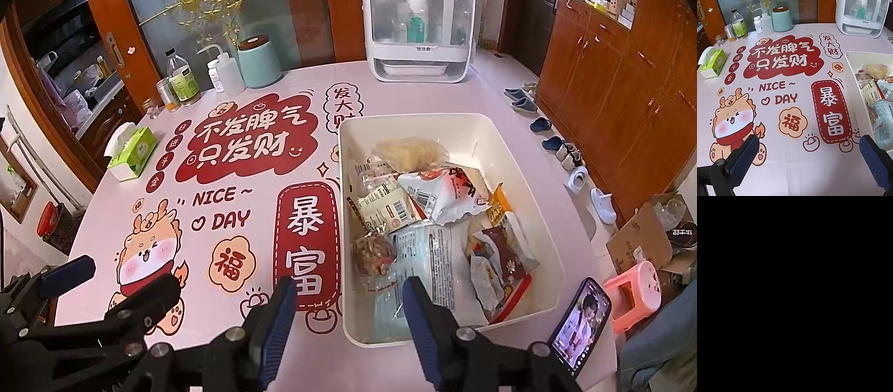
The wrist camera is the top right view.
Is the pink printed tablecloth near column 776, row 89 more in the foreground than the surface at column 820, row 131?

No

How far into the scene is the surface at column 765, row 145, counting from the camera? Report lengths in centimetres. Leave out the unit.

31.8

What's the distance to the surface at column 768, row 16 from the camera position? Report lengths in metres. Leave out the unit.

0.559

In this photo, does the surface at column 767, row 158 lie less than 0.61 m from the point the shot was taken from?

Yes

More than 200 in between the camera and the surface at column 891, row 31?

No

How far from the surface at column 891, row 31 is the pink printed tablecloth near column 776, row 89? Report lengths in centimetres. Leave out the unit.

324.2

